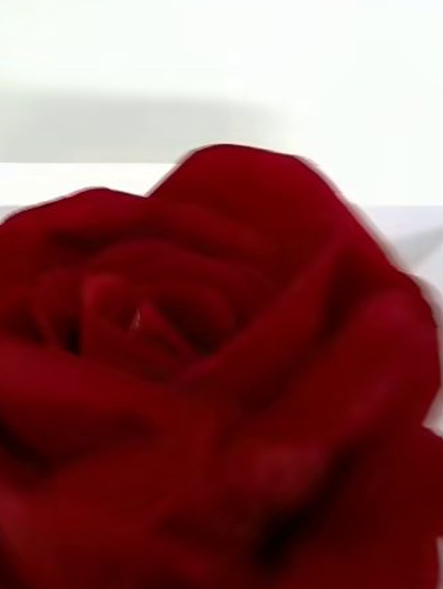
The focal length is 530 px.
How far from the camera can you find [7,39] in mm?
288

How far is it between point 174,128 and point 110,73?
48mm

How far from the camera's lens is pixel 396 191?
198 millimetres

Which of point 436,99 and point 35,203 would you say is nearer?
point 35,203

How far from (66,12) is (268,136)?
137 mm

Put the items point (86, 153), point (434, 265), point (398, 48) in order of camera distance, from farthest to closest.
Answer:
point (398, 48) > point (86, 153) > point (434, 265)

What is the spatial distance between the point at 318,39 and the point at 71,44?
0.16 meters

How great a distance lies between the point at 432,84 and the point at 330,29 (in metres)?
0.08

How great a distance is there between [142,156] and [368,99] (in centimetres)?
15.8

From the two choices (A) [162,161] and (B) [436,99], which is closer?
(A) [162,161]

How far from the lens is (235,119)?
0.32 meters

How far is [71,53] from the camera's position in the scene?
29.7cm

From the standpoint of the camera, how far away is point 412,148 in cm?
35.3

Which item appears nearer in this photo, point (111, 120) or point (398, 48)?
point (111, 120)

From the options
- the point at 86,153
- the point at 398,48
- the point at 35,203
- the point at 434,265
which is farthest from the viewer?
the point at 398,48

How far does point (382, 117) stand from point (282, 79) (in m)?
0.07

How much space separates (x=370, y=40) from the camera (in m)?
0.36

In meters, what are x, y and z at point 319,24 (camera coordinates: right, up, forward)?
(0.064, 0.176, 0.348)

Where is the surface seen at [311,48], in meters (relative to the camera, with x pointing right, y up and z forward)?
(0.058, 0.159, 0.344)

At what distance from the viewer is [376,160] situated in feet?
1.13

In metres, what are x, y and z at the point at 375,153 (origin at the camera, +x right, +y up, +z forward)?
(0.099, 0.091, 0.345)

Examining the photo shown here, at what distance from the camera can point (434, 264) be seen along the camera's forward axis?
0.23 meters

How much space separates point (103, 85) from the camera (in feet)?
0.98
